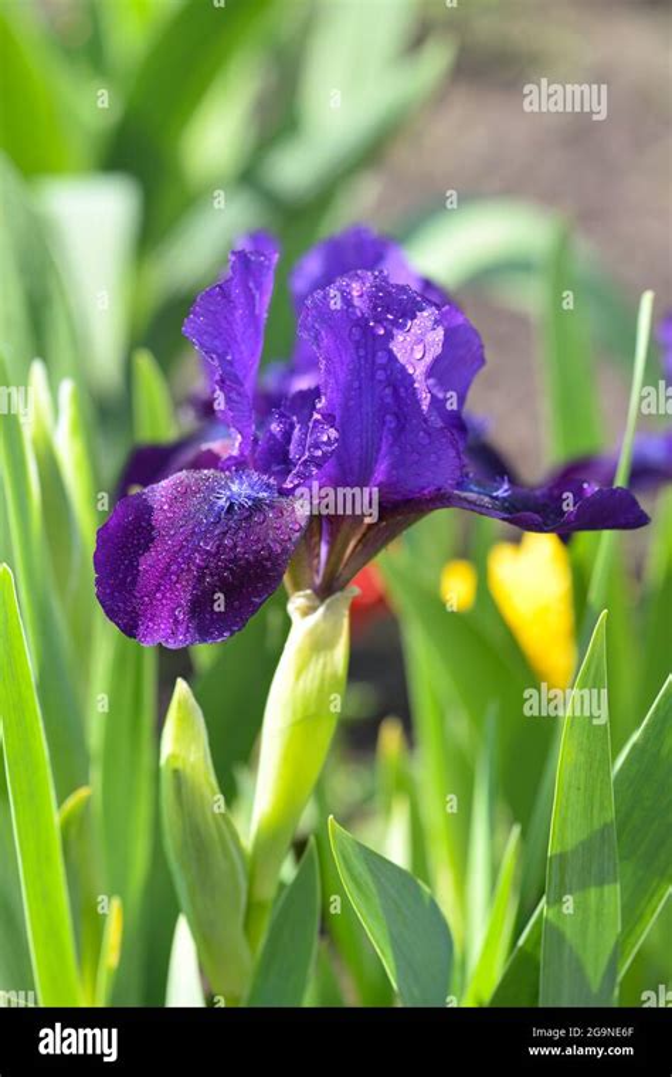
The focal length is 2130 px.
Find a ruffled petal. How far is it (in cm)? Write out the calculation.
Position in the image: (393, 385)
Opposite edges: (365, 271), (416, 495)
Apparent size = sqrt((416 - 365)**2 + (495 - 271)**2) = 230 px
Actual size ~ 3.2 cm
Distance from the camera = focal length * actual size / apparent size = 2130 * 3.2 / 230 = 29.6 cm
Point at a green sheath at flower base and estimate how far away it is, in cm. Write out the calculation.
Position in the image: (295, 735)
Opposite edges: (253, 945), (332, 596)
Apparent size = sqrt((332 - 253)**2 + (945 - 596)**2) = 358 px
Actual size ~ 5.2 cm
Distance from the camera = focal length * actual size / apparent size = 2130 * 5.2 / 358 = 30.9 cm
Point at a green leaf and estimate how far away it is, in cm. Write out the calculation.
Position in the image: (581, 852)
Opposite edges: (576, 1005), (604, 613)
Apparent size = sqrt((604 - 576)**2 + (1005 - 613)**2) = 393 px
Actual size ~ 5.5 cm
Distance from the camera = focal length * actual size / apparent size = 2130 * 5.5 / 393 = 29.8 cm
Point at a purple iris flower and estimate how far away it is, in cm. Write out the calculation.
Position in the image: (312, 449)
Opposite edges: (99, 589), (478, 338)
Apparent size = sqrt((478 - 99)**2 + (589 - 338)**2) = 455 px
Actual size ~ 6.4 cm
Distance from the camera = focal length * actual size / apparent size = 2130 * 6.4 / 455 = 30.0 cm
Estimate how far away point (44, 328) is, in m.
0.395
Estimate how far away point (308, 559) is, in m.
0.309
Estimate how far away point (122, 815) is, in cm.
35.9
